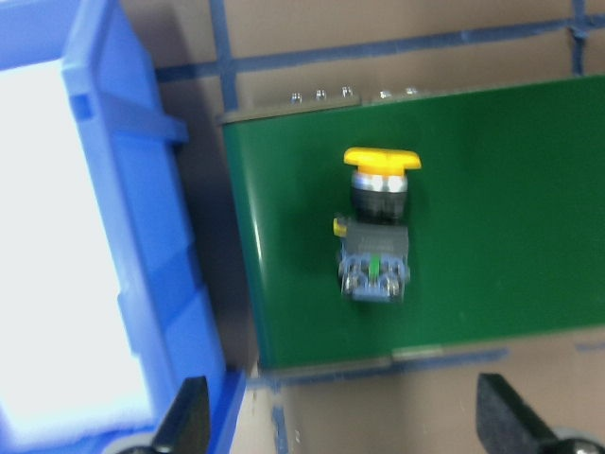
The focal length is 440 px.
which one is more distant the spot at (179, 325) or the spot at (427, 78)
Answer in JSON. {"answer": "spot at (427, 78)"}
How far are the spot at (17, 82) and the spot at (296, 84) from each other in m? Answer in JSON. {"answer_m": 0.181}
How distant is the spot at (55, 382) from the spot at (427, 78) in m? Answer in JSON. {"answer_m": 0.336}
